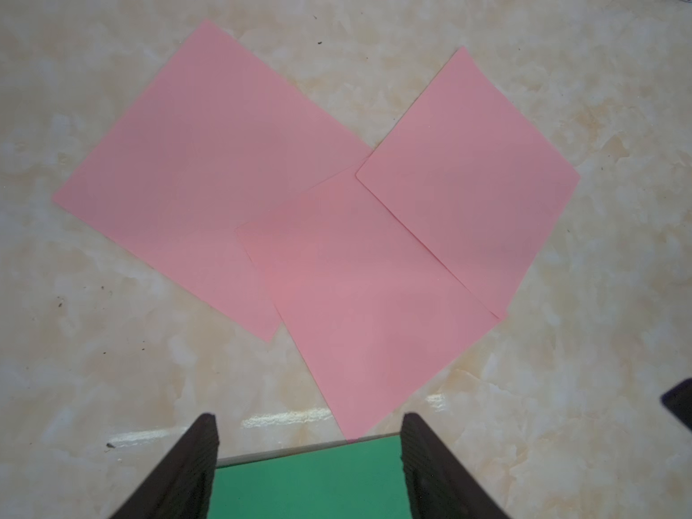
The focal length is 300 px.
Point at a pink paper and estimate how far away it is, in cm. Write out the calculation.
Pixel: (221, 142)
Edge pixels: (159, 271), (287, 82)
Apparent size = √((287 - 159)² + (271 - 82)²) = 228 px
True size ≈ 18.7 cm
Depth = focal length × true size / apparent size = 300 × 18.7 / 228 = 24.6 cm
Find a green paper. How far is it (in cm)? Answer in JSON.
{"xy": [334, 490], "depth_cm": 23.3}
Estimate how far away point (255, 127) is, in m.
0.259
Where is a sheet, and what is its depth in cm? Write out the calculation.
Pixel: (382, 317)
Edge pixels: (281, 205), (425, 382)
Apparent size = √((425 - 281)² + (382 - 205)²) = 228 px
True size ≈ 19.1 cm
Depth = focal length × true size / apparent size = 300 × 19.1 / 228 = 25.1 cm
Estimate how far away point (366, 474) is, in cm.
24.1
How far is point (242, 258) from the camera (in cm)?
24.3
